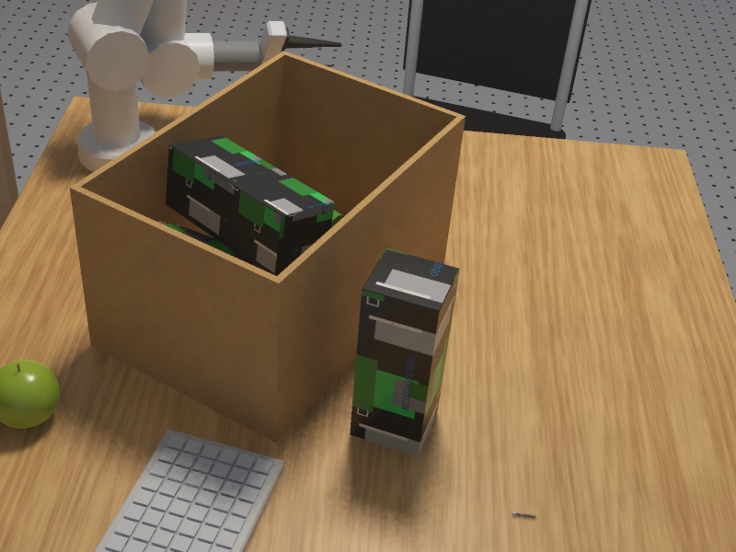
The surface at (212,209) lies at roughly 1124 mm from the camera.
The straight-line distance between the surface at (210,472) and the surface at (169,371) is 143 mm.
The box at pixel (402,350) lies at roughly 1034 mm from the camera.
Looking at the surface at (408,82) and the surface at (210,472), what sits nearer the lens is the surface at (210,472).
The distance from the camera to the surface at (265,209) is 1057 mm.
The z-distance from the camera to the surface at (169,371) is 1155 mm.
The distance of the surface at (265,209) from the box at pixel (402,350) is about 196 mm.
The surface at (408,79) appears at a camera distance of 2633 mm.
